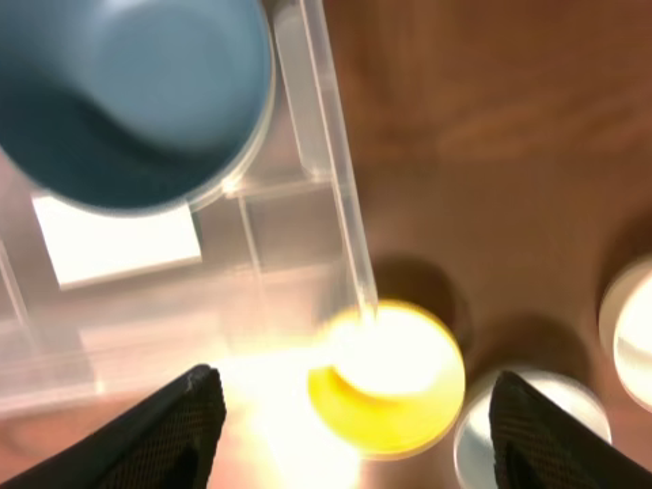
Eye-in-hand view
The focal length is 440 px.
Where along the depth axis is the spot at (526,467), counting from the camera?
About 78 millimetres from the camera.
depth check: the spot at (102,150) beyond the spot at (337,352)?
No
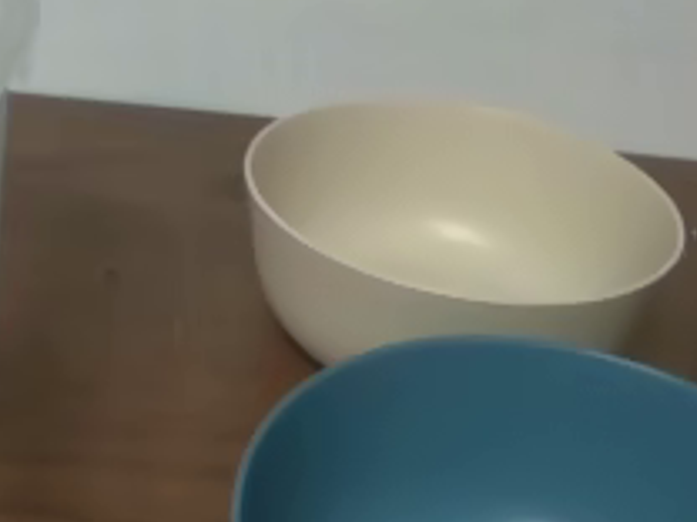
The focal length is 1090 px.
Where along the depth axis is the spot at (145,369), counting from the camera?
About 401 millimetres from the camera.
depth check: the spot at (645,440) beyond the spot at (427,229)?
No
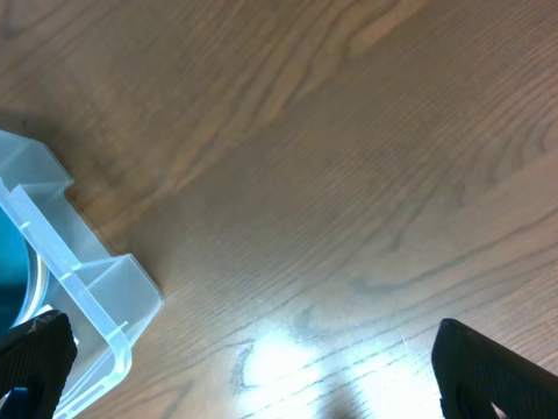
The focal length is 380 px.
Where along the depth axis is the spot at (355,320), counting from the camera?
About 393 millimetres from the camera.
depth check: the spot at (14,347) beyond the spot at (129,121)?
No
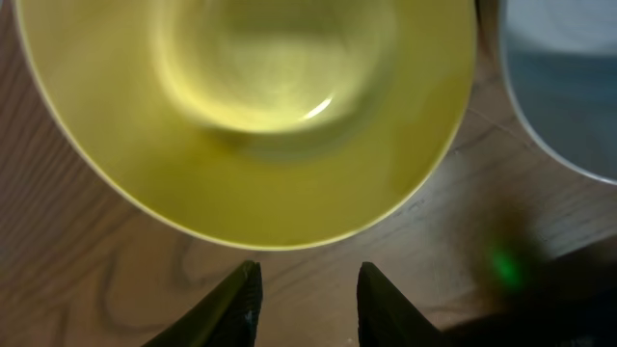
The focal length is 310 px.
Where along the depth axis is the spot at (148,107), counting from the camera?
About 125 millimetres from the camera.
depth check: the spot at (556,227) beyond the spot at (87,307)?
No
